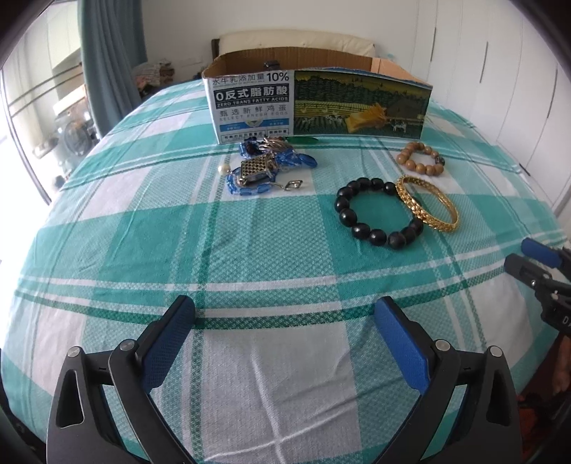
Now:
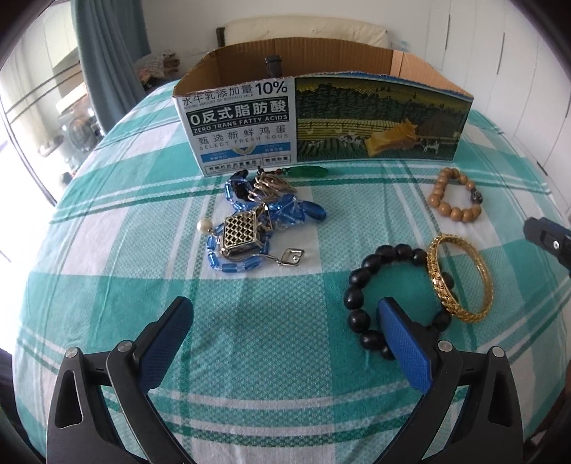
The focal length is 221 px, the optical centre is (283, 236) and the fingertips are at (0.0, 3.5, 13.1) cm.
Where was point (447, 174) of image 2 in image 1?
[413, 145]
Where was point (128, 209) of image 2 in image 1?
[151, 167]
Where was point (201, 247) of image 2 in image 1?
[221, 183]
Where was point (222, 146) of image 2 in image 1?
[237, 118]
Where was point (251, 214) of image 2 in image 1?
[262, 157]
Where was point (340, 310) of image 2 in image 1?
[332, 215]
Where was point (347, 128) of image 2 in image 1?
[331, 109]
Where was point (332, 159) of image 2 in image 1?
[320, 133]
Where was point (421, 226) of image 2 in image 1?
[391, 174]
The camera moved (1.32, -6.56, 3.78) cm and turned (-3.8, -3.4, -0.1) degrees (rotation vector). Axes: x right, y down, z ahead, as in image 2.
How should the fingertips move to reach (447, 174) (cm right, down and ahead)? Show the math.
Same point in image 1: (413, 145)
Lens distortion: too large to triangulate
Depth ≈ 16.4 cm
Right of the camera ≈ 15.9 cm
Down from the camera ≈ -6.1 cm
Offset = (right, down, depth) - fingertips = (15.9, -6.1, 16.4) - (0.0, 3.5, 13.1) = (15.9, -9.6, 3.3) cm
Between the fingers? no
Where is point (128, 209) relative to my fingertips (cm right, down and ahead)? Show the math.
Same point in image 1: (151, 167)
Lens distortion: too large to triangulate
Depth ≈ 17.3 cm
Right of the camera ≈ -14.9 cm
Down from the camera ≈ -2.6 cm
Offset = (right, down, depth) - fingertips = (-14.9, -2.6, 17.3) - (0.0, 3.5, 13.1) = (-14.9, -6.1, 4.2) cm
Between the fingers? no
